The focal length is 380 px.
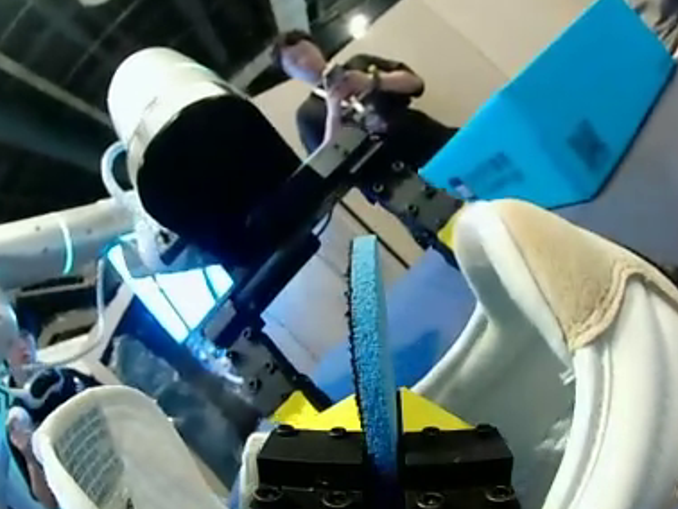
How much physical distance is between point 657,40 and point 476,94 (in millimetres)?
2023

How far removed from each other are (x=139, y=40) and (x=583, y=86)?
4.757 meters

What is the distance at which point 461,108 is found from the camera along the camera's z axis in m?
2.131

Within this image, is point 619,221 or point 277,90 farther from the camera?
point 277,90

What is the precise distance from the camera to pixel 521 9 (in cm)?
173.5

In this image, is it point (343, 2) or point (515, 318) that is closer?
point (515, 318)

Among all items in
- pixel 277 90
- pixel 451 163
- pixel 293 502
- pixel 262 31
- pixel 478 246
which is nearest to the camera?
pixel 293 502

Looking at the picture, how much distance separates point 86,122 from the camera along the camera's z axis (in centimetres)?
383.4

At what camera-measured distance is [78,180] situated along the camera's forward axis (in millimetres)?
4276

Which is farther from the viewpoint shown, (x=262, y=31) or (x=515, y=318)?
(x=262, y=31)

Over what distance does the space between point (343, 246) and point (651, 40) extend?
66.24 inches

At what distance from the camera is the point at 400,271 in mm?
1929

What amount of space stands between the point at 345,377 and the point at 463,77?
219.5 centimetres

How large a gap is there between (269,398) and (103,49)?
4693mm

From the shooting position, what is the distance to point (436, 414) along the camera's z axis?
9.4 cm

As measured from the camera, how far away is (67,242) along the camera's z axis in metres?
0.483

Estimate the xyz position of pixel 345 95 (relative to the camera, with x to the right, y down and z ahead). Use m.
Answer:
(0.013, -0.624, 1.399)

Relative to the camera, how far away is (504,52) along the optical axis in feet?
6.742

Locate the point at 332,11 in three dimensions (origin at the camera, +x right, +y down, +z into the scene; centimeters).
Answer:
(-20.6, -373.7, 497.9)

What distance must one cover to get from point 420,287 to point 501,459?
59.2 cm

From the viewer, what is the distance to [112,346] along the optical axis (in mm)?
2280

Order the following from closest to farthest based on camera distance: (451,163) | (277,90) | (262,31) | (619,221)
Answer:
(619,221) < (451,163) < (277,90) < (262,31)

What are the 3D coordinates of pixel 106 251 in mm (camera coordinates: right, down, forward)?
(-411, -4, 575)
